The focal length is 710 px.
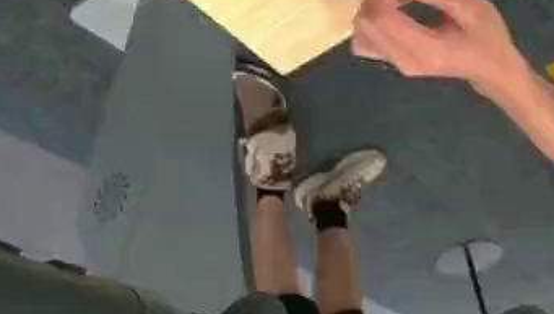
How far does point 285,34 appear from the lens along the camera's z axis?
2.006ft

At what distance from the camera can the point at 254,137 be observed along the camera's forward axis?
192.4 cm

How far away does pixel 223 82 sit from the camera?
1.35m

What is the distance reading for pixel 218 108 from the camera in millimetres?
1312
